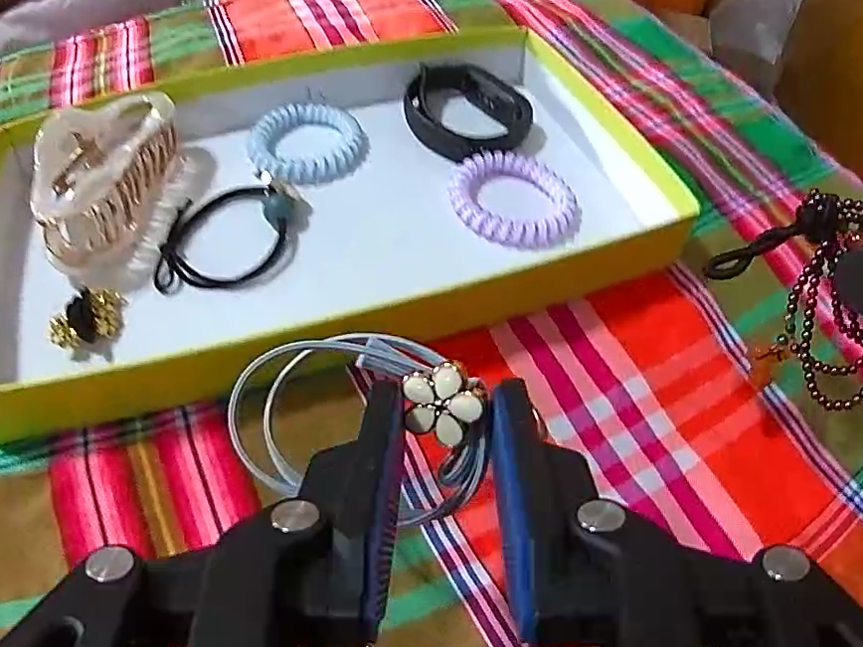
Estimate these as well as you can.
Prompt: Would you mind estimating how wide the black wristband @ (x=489, y=92) is (cm)? Tell me briefly.
Response: Maybe 6.2 cm.

Prompt: What's the range from the camera to the black wristband @ (x=489, y=92) (cm)? Tell me briefly.
Response: Maybe 29.6 cm.

